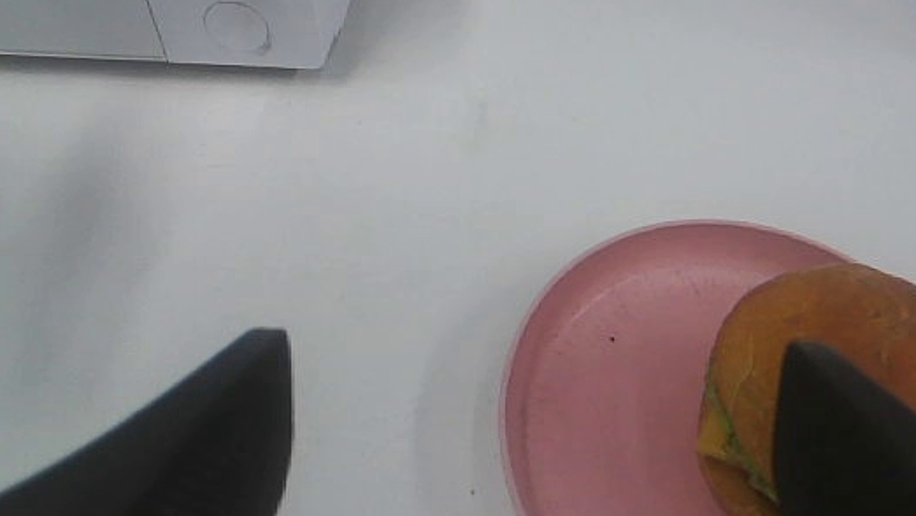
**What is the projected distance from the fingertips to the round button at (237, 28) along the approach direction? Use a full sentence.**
To be level with the round button at (237, 28), the gripper must still advance 402 mm.

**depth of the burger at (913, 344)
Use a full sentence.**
Looking through the camera, the burger at (913, 344) is about 292 mm away.

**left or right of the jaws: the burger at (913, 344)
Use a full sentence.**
The lateral correction needed for the burger at (913, 344) is to the right.

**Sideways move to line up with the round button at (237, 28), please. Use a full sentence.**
In the left-right direction, the round button at (237, 28) is displaced from the claw by 167 mm left.

